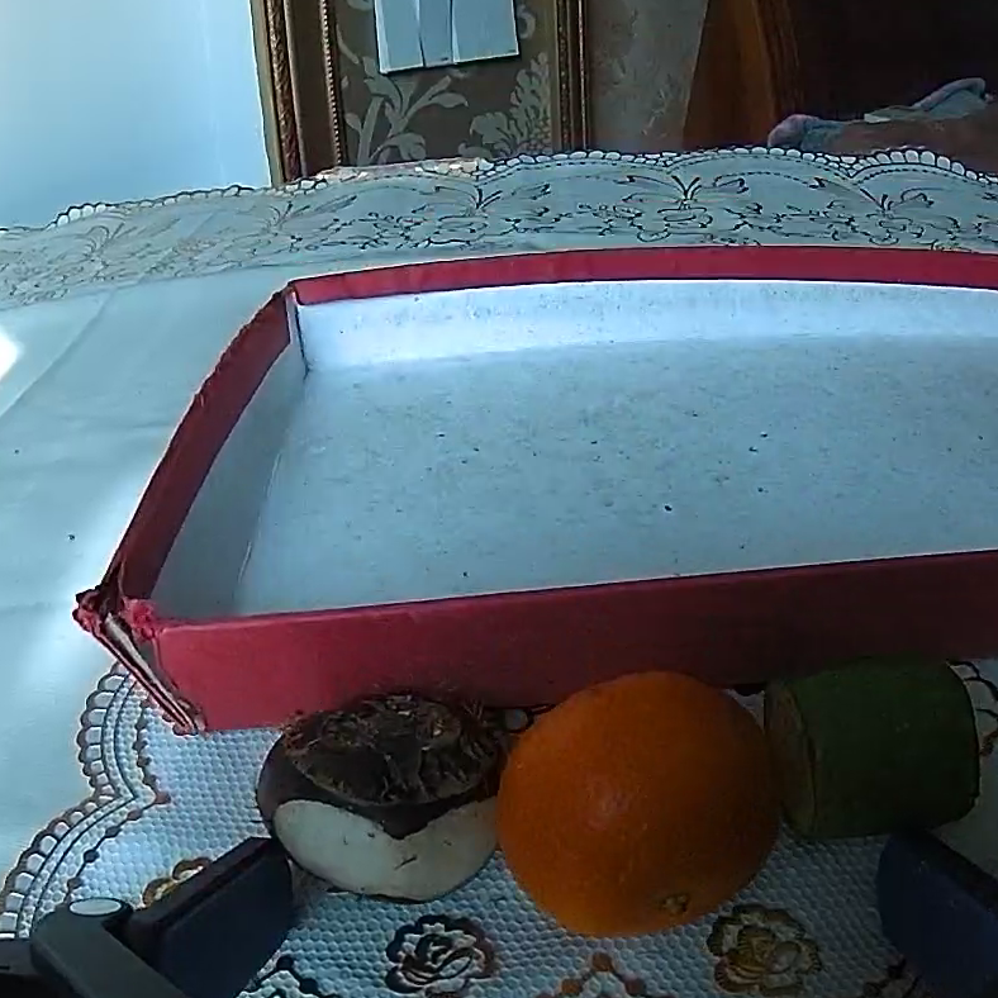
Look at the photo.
Horizontal move in the image needed to bring the tray seen at column 480, row 476 to the orange seen at column 635, row 797: right.
In image terms, the vertical direction the tray seen at column 480, row 476 must move to reach the orange seen at column 635, row 797 is down.
Against the tray seen at column 480, row 476, in depth from the camera, the orange seen at column 635, row 797 is closer.
